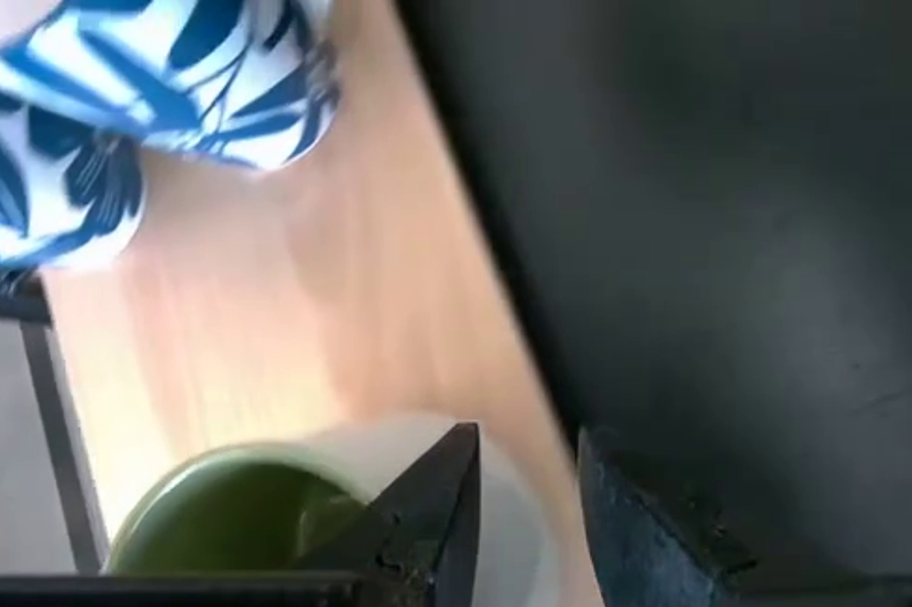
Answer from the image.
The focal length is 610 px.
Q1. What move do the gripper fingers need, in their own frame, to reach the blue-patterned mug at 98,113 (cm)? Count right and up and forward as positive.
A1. -11.4, 5.8, 8.0

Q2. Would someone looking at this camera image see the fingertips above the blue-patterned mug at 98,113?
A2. no

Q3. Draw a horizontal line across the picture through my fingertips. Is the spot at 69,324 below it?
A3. no

